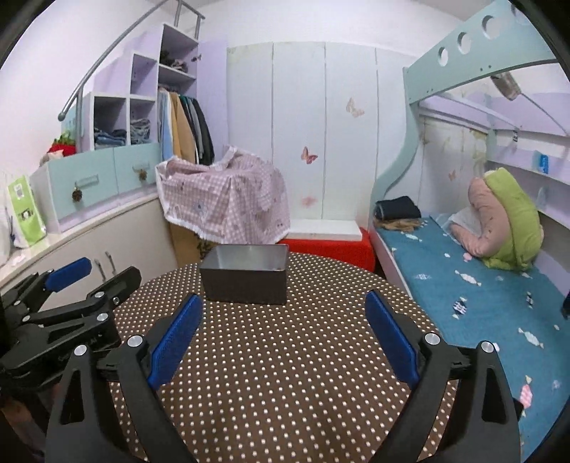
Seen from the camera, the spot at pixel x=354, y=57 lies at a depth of 47.2 inches.
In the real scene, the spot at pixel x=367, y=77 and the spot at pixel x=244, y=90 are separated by 37.8 inches, point to point.
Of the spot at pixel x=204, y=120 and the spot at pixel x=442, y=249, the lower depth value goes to the spot at pixel x=442, y=249.
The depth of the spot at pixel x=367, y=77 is 49.3 inches.
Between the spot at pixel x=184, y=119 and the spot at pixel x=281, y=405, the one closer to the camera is the spot at pixel x=281, y=405.
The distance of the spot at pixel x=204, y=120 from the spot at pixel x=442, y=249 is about 73.6 inches.
